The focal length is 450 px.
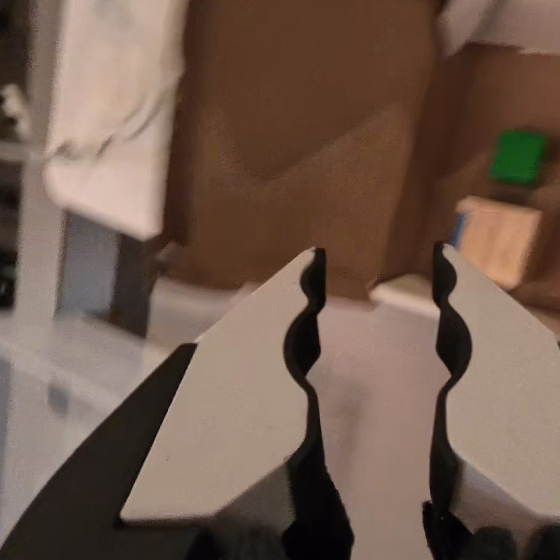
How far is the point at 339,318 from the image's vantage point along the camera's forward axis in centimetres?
31.1

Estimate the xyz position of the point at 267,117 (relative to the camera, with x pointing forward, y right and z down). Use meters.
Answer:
(0.205, -0.001, -0.071)

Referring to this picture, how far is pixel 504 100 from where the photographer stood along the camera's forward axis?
0.238m

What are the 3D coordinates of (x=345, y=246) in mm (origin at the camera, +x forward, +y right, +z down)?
(229, 37, -17)

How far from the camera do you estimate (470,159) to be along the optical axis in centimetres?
25.1

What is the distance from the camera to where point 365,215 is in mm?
227

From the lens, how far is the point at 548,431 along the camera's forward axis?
6.5 cm

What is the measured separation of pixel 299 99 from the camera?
0.677 ft

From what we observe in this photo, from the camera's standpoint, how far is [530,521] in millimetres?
54

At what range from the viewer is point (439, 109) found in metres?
0.234

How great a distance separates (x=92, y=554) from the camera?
0.063m
